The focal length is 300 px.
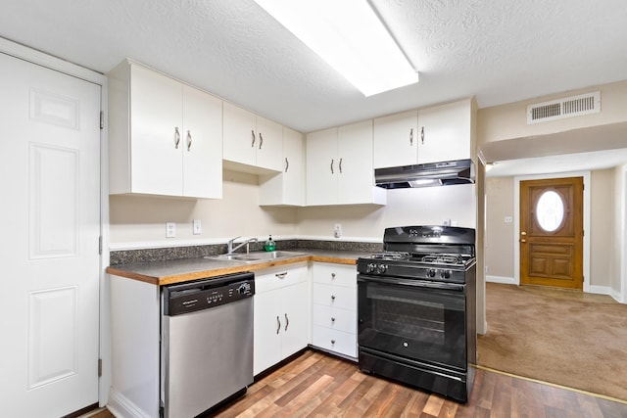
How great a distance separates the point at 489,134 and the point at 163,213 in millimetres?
2838

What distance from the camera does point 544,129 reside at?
240cm

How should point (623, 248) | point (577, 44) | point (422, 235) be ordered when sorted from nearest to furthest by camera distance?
point (577, 44) < point (422, 235) < point (623, 248)

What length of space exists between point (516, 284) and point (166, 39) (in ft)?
22.1

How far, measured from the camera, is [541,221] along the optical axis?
5656 mm

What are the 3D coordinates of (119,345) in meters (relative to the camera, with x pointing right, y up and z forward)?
(-1.25, -0.87, 1.91)

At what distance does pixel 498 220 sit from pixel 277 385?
220 inches

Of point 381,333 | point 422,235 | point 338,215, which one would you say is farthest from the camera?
point 338,215

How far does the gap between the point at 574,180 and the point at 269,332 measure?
20.0ft

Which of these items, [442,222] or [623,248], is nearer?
[442,222]

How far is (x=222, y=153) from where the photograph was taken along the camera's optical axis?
7.82ft

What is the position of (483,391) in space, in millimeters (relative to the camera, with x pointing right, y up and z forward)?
(1202, -1288, 2104)

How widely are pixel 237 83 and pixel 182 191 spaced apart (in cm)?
86

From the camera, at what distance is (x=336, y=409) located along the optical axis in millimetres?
1890

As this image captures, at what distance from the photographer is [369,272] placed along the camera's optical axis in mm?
2311

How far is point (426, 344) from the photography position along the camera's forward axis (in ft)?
6.79

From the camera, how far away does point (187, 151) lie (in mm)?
2109

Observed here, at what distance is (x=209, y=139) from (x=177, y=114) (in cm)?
28

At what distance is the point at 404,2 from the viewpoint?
1359 millimetres

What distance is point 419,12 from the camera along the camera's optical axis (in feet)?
4.67

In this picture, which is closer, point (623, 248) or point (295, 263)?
point (295, 263)

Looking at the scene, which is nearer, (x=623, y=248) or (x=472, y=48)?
(x=472, y=48)

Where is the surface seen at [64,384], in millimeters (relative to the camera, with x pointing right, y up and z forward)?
(-1519, -1069, 1813)
